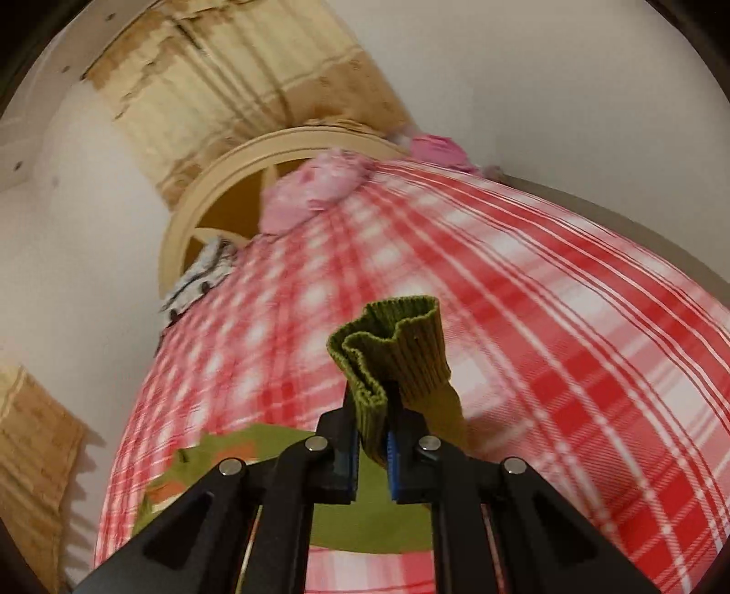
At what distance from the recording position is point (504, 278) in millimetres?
356

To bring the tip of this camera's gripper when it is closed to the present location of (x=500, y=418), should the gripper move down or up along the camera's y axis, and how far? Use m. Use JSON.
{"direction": "down", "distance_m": 0.063}

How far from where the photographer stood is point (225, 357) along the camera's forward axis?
0.639 meters

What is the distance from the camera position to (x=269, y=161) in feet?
4.382

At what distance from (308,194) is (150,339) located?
1.826m

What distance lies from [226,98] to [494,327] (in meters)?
1.743

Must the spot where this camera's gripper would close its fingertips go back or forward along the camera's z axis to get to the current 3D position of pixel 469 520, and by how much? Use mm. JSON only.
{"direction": "back", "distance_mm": 87}

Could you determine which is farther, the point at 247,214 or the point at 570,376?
the point at 247,214

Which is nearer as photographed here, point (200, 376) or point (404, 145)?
point (200, 376)

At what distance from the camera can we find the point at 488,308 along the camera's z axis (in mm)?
337

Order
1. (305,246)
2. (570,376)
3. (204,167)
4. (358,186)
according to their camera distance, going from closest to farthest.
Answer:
(570,376) < (305,246) < (358,186) < (204,167)

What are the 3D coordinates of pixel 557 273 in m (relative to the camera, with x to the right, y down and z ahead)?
(0.257, -0.055, 0.312)

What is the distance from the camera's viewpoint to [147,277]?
154.9 centimetres

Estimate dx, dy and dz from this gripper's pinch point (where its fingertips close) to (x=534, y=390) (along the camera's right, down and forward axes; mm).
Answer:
(163, 38, 103)

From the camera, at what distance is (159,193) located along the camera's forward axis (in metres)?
1.273

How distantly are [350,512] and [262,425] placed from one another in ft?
0.717

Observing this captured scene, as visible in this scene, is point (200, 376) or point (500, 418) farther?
point (200, 376)

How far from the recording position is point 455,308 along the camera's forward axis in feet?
1.200

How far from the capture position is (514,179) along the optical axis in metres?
1.495

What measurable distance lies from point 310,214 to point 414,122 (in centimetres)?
92.9

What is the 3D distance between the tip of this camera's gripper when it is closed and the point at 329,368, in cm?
29.4

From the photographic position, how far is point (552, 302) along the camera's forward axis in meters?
0.288

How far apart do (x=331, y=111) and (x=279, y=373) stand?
4.913 feet

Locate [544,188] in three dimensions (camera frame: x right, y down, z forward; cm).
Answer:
(101.1, -72.2, 124.6)

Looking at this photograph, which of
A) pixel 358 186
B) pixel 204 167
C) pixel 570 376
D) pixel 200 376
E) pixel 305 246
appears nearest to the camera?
pixel 570 376

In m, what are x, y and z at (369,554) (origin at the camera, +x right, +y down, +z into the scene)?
(0.001, 0.223, 0.189)

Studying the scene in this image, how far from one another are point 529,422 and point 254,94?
1.784m
